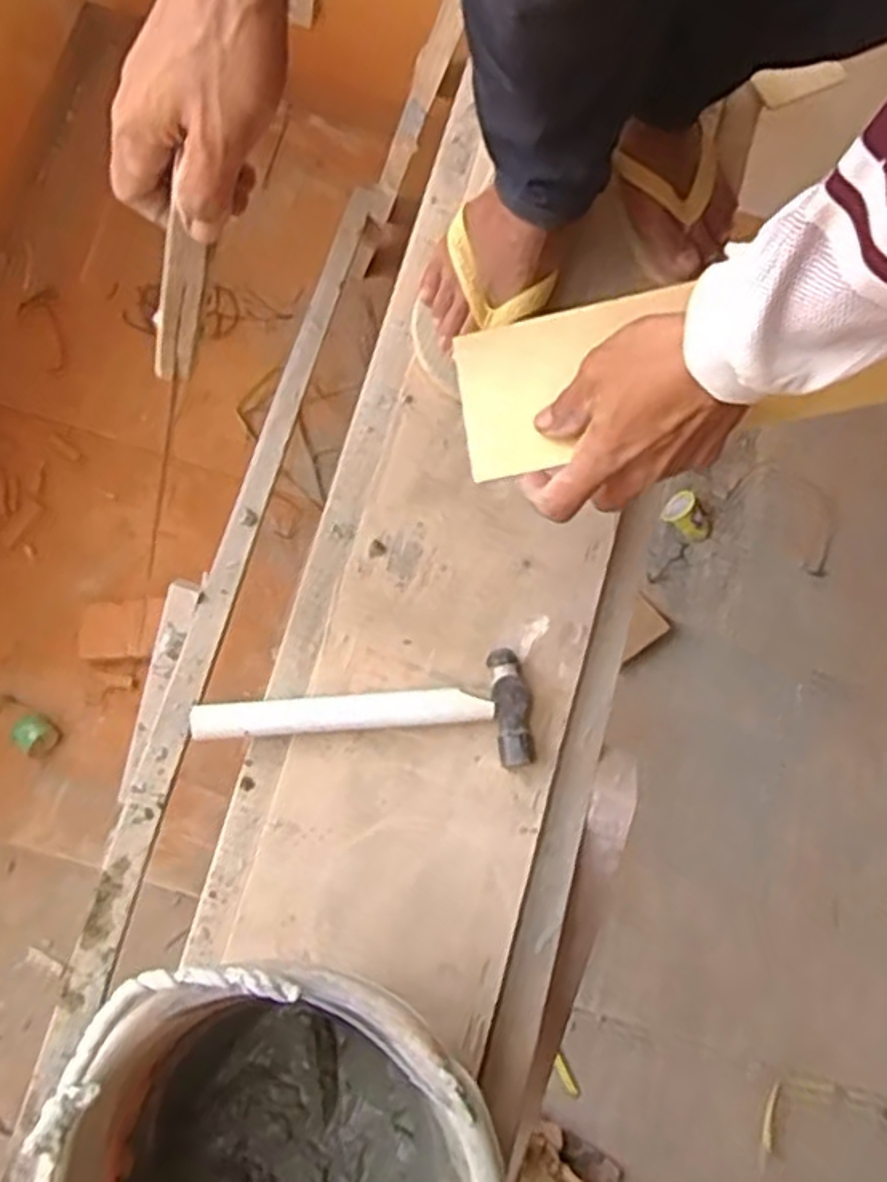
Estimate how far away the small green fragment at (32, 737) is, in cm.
158.1
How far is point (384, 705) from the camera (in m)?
0.68
